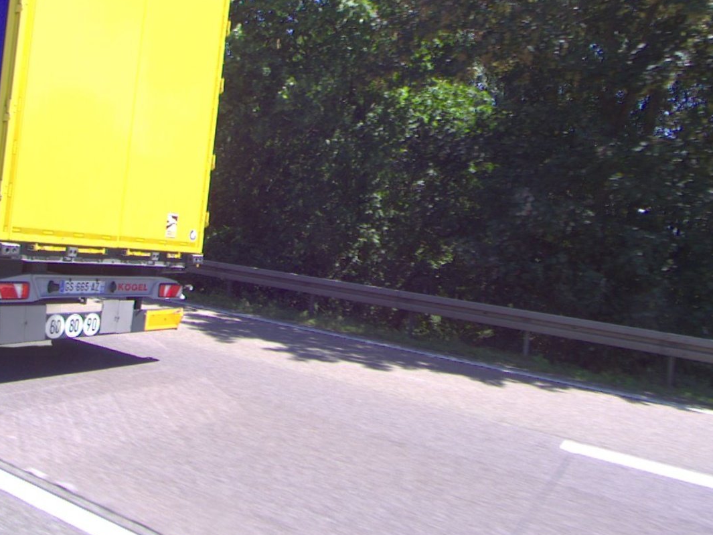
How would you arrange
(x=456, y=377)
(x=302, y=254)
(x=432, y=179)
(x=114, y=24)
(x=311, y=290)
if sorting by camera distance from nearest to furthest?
(x=114, y=24) → (x=456, y=377) → (x=311, y=290) → (x=432, y=179) → (x=302, y=254)

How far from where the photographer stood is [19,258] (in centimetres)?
489

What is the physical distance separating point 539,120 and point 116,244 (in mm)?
9056

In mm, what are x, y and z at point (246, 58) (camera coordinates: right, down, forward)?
(-1002, -1827, 5874)

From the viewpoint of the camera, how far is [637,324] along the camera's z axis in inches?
430

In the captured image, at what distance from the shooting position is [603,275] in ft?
35.5

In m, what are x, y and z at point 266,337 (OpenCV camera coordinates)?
(-1.32, 0.98, 9.52)

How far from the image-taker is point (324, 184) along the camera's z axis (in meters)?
14.2

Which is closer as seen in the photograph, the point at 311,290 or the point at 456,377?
the point at 456,377

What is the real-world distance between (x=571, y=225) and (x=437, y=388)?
459cm

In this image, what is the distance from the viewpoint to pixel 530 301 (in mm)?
11718

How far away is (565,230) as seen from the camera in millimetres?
11037

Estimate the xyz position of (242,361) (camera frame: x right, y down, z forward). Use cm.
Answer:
(-130, 103, 746)

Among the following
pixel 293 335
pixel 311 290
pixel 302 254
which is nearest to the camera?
pixel 293 335

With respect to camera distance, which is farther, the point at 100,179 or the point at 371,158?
the point at 371,158

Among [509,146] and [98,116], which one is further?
[509,146]

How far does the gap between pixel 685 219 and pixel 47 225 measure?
1007 cm

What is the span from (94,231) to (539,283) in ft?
27.4

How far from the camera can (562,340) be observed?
12312 millimetres

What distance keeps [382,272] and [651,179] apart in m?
5.86

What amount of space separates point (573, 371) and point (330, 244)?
5252mm

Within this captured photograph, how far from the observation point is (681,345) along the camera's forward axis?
390 inches

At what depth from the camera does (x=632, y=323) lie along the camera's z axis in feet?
36.0
